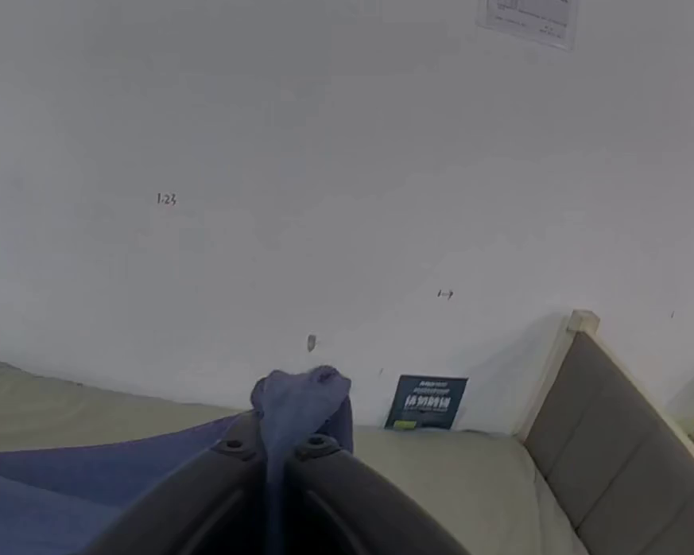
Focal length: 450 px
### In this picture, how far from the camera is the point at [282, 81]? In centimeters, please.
77.7 cm

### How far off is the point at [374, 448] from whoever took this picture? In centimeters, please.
99.9 cm

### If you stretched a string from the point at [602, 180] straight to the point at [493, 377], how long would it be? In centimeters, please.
53.3 cm

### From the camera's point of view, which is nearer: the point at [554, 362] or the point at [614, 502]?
the point at [614, 502]

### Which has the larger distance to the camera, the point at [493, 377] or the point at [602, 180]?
the point at [493, 377]

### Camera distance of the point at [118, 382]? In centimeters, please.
98.8 cm

